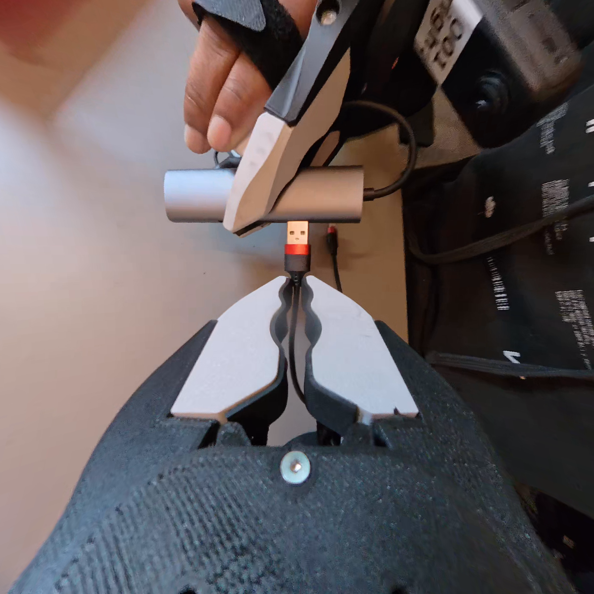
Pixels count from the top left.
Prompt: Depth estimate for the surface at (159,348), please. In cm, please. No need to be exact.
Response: About 18 centimeters.

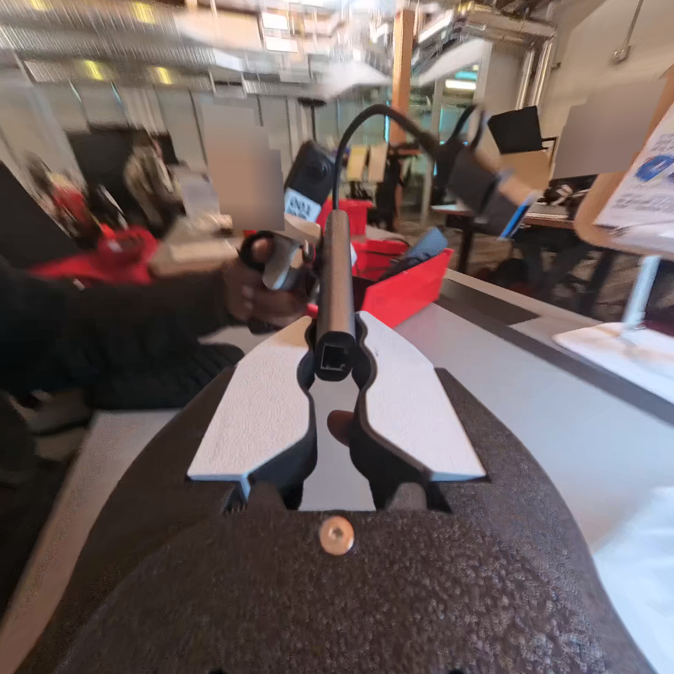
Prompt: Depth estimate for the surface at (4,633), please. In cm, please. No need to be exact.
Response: About 17 centimeters.

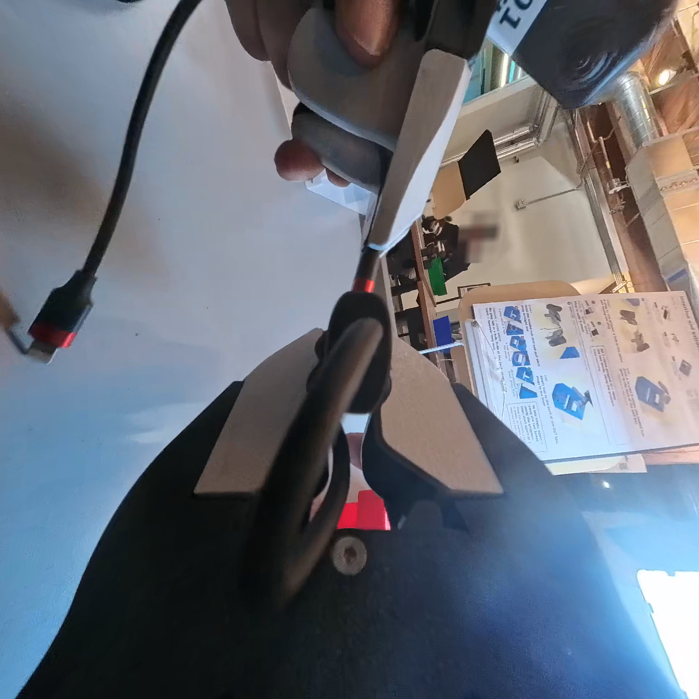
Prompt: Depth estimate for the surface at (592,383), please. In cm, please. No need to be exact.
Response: About 52 centimeters.

